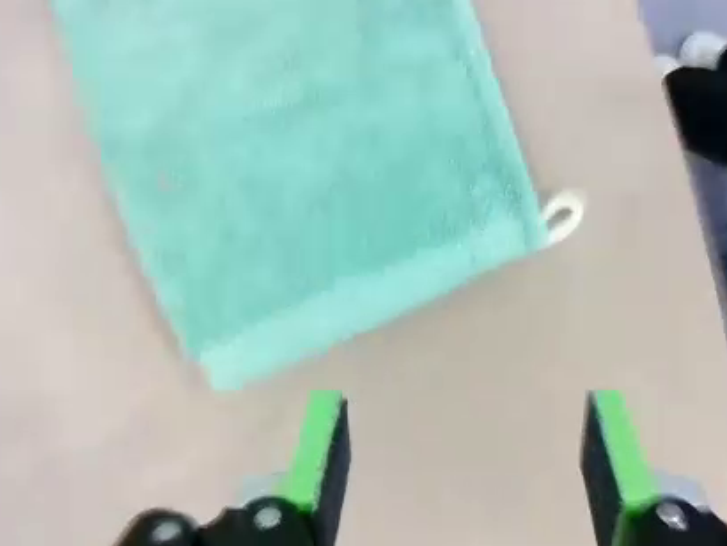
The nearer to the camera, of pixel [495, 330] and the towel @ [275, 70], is the towel @ [275, 70].
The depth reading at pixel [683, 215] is 30 centimetres.
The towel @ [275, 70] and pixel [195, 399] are 16 centimetres apart.
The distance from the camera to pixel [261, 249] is 29 centimetres.
